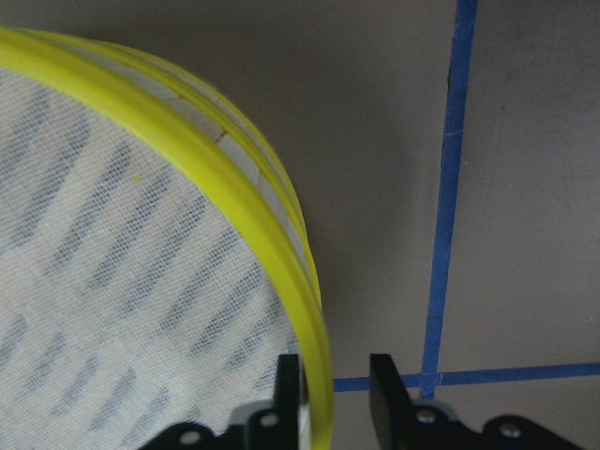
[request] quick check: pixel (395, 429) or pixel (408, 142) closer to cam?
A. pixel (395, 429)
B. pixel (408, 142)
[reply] A.
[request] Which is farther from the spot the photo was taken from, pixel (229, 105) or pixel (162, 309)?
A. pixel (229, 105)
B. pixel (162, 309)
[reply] A.
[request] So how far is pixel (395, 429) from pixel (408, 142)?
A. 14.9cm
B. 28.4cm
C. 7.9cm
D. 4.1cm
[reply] A.
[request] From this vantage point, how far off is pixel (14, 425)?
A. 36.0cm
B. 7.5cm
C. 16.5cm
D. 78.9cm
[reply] C.
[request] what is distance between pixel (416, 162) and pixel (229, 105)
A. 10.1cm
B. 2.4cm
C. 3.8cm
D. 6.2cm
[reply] A.
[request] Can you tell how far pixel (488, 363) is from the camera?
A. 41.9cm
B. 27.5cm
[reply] B.
